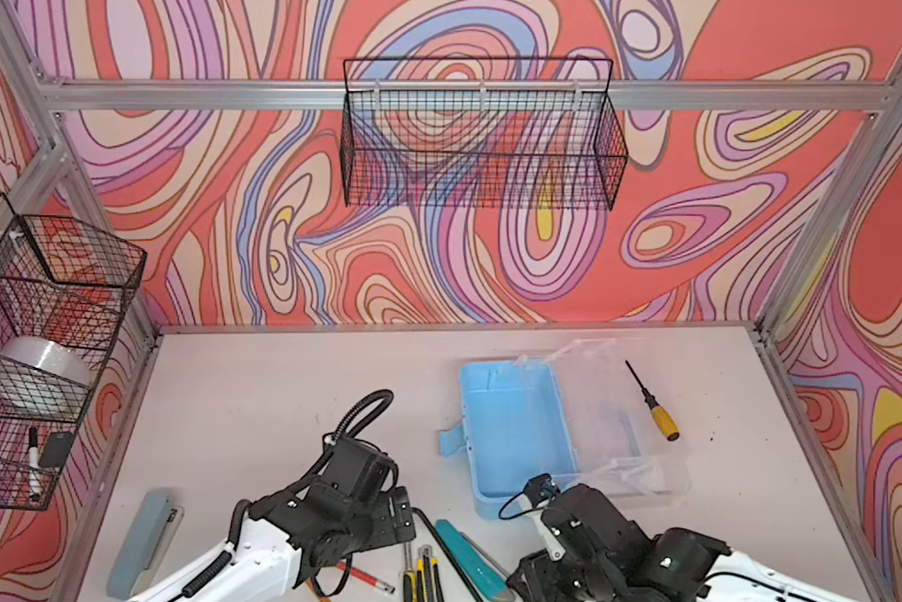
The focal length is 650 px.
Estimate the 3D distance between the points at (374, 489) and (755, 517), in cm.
64.3
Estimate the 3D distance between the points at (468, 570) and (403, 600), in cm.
10.1
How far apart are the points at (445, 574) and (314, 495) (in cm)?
33.5
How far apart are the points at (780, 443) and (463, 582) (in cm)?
59.7
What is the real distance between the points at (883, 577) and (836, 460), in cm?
20.7
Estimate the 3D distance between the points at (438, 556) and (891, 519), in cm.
67.0
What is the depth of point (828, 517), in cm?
100.0
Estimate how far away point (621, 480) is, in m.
0.927
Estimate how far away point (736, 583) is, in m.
0.542
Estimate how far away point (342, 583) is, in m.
0.745
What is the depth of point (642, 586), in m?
0.583
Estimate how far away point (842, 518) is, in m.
1.035
